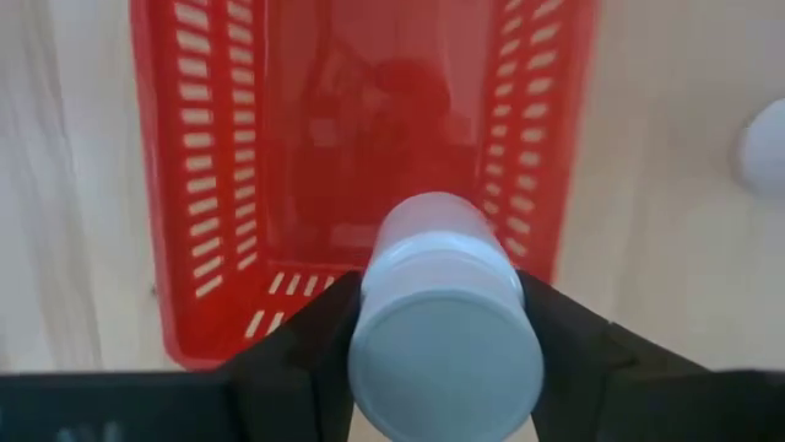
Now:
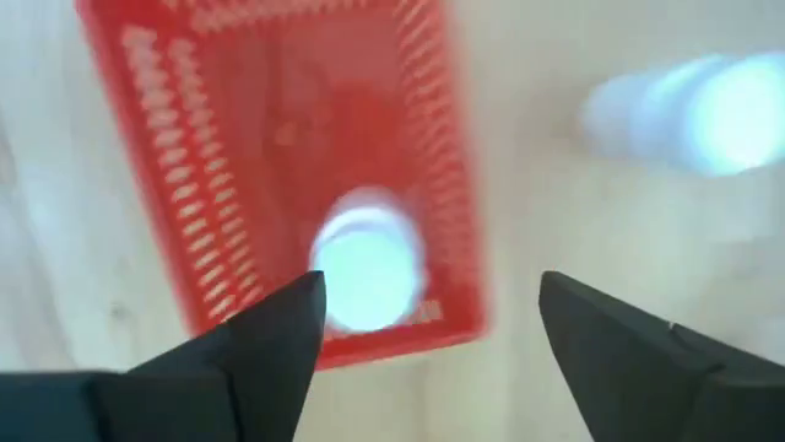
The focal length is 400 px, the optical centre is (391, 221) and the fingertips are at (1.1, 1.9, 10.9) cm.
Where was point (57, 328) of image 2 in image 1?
[88, 302]
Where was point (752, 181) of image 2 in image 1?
out of view
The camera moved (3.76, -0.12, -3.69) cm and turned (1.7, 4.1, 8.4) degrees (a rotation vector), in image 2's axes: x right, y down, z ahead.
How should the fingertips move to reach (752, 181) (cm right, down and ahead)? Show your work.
In image 1: out of view, so can't triangulate
Estimated depth ≈ 21.3 cm
Right of the camera ≈ 19.5 cm
Down from the camera ≈ -2.2 cm
Offset = (right, down, depth) − fingertips = (19.5, -2.2, 21.3) − (1.1, 1.9, 10.9) = (18.4, -4.1, 10.4) cm
Would the fingertips close on that exact spot? no
